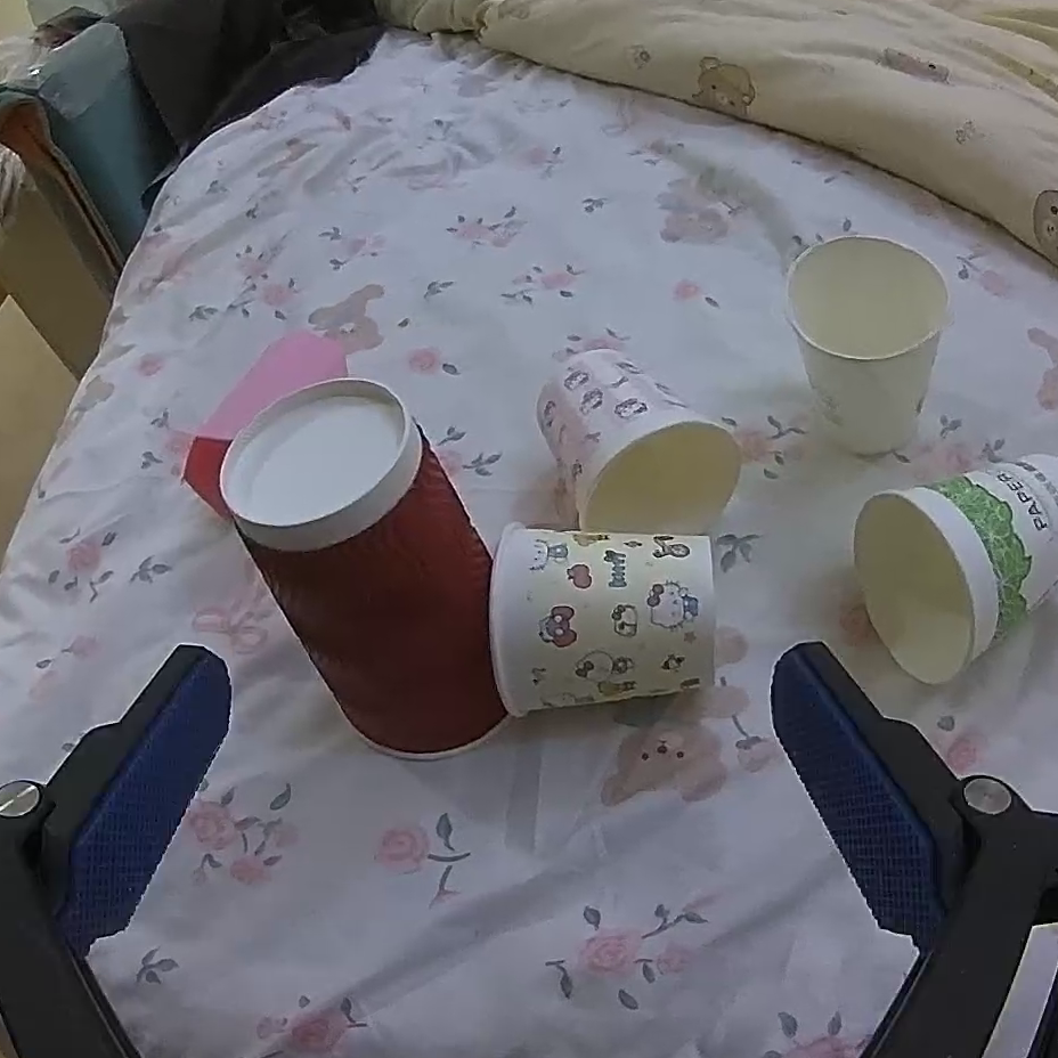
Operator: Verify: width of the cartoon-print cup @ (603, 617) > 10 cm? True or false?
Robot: False.
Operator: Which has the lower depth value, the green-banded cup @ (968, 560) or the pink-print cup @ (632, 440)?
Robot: The green-banded cup.
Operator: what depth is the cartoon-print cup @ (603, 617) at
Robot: 21.6 cm.
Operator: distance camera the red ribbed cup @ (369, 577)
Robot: 19.1 cm.
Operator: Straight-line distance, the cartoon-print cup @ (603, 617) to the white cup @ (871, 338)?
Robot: 17.6 cm.
